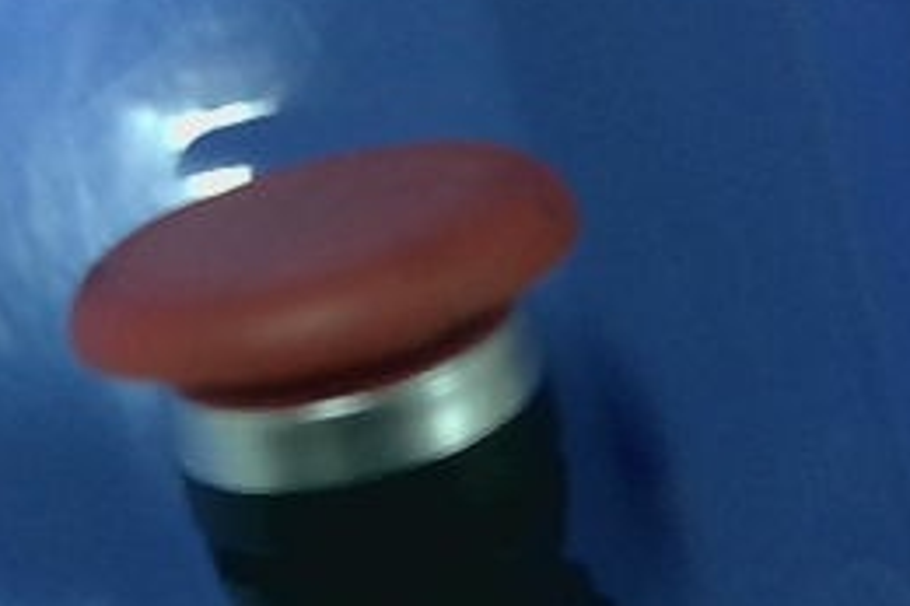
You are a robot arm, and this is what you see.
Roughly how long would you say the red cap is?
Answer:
3.6 cm
